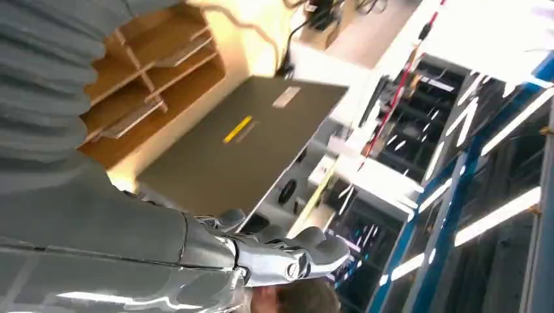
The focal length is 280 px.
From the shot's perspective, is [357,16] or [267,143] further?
[357,16]

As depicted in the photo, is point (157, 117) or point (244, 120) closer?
point (157, 117)

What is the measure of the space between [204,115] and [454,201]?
489.8cm

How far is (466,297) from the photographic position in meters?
3.216

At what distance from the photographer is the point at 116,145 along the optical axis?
0.289m

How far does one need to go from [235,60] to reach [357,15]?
1.454ft

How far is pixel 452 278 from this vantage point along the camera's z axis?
3.576 metres

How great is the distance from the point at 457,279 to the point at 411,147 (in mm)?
3273

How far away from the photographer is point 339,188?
3.371 metres

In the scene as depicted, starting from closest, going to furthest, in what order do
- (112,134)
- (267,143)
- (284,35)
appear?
(112,134) < (267,143) < (284,35)

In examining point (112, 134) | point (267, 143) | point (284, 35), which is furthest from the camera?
point (284, 35)

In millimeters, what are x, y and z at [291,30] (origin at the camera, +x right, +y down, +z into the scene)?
(36, -326, 712)

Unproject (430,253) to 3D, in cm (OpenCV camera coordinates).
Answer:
(222.3, 138.3, 406.2)

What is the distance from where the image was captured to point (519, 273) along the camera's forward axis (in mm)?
2887

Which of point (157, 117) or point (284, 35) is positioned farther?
point (284, 35)

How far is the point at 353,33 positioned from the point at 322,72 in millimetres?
134

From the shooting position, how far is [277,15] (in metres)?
0.619

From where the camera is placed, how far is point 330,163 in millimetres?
2981

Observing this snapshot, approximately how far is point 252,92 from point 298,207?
2.424 meters

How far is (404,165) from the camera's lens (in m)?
6.133

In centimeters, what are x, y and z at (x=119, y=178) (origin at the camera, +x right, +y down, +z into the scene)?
(-27.5, 3.4, 48.9)

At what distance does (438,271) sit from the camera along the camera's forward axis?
3843mm

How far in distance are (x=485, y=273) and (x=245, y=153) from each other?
3.871 metres
